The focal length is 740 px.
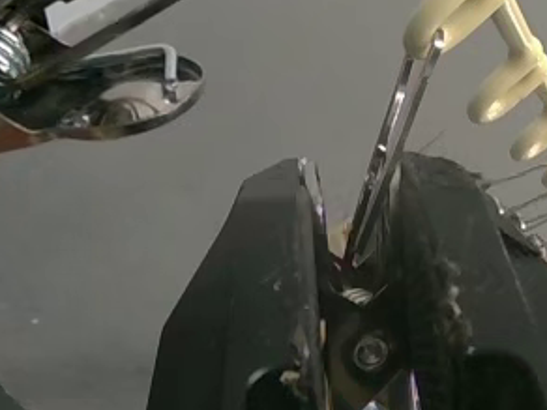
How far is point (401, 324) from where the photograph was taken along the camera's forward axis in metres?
0.089

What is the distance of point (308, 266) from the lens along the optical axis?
7.6cm

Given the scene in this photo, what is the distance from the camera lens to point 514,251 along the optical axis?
7.8cm

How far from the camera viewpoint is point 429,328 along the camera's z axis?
70 mm

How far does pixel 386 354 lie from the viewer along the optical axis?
0.090 meters

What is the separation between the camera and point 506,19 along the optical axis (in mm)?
160

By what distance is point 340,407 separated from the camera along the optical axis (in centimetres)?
9.1

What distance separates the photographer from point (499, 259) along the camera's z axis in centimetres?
7.2
